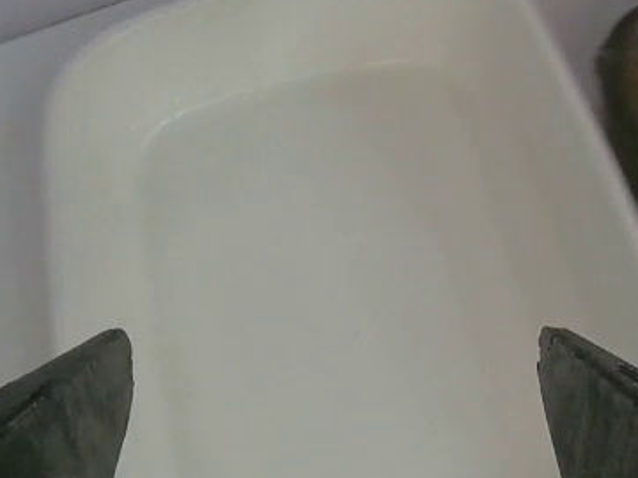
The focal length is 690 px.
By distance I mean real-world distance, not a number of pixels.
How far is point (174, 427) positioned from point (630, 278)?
0.295 m

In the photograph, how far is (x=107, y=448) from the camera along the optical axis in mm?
133

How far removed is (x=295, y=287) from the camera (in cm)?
47.6

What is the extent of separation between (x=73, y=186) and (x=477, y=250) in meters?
0.274

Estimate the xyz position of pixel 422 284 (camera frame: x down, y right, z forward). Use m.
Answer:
(0.031, 0.071, 0.468)

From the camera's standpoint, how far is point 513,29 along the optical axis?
454 millimetres

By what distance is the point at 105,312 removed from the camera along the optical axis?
0.456 meters

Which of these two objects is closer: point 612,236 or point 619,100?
point 612,236

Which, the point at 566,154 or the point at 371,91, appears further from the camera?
the point at 371,91

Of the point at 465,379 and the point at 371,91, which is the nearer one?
the point at 465,379

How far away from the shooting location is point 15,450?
97 millimetres

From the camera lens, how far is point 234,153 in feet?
1.709

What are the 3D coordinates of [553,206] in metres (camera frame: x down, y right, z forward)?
(-0.022, 0.159, 0.463)

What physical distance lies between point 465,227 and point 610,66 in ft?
0.470

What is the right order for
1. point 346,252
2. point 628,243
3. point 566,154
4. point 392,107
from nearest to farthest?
point 628,243 → point 566,154 → point 346,252 → point 392,107

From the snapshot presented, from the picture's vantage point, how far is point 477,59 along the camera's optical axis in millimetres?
502

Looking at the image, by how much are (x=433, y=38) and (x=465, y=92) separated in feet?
0.154

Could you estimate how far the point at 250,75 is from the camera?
53.2 centimetres

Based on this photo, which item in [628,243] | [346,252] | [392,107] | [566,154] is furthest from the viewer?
[392,107]

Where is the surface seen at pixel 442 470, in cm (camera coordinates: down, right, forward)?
(14.4, 7.7, 42.1)

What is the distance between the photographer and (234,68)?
526mm

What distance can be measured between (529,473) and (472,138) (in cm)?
23.7

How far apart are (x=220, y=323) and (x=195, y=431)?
0.073 metres
